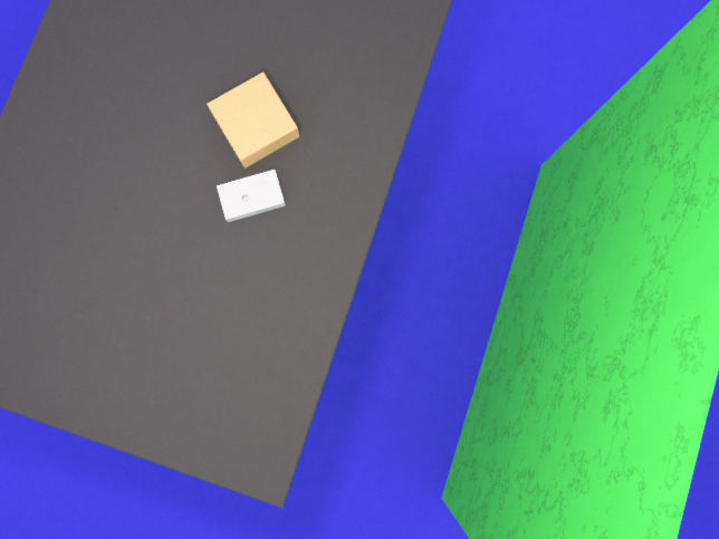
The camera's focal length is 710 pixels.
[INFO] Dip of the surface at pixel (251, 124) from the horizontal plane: 0°
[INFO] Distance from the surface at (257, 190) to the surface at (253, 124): 4 in
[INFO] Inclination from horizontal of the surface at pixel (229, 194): 0°
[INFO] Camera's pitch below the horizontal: 83°
